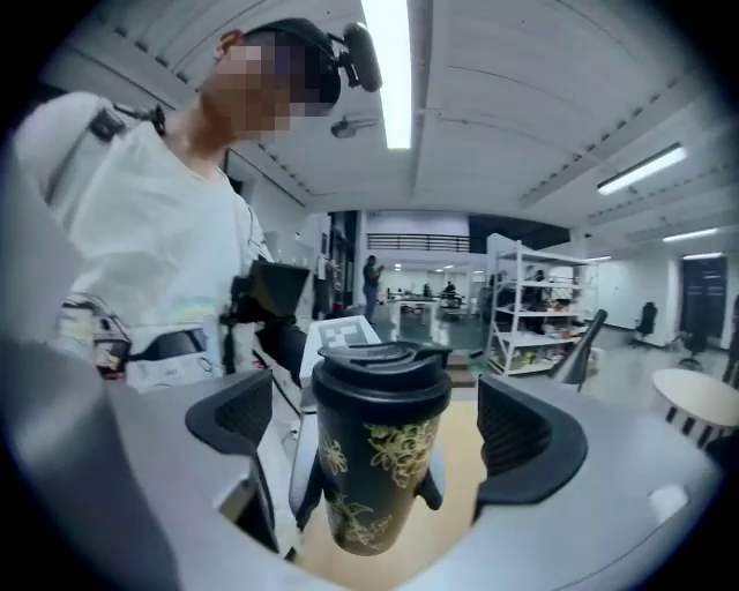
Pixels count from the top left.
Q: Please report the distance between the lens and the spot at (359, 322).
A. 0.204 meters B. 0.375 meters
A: A. 0.204 meters
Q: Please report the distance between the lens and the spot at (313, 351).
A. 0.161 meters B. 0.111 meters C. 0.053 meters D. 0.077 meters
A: A. 0.161 meters
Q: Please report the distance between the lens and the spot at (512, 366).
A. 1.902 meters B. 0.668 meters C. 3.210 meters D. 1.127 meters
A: A. 1.902 meters
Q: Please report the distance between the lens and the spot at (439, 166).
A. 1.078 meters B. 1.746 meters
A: B. 1.746 meters
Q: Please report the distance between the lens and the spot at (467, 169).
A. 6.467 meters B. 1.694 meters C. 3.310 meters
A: B. 1.694 meters
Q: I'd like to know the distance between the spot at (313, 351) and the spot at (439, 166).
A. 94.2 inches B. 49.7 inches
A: A. 94.2 inches
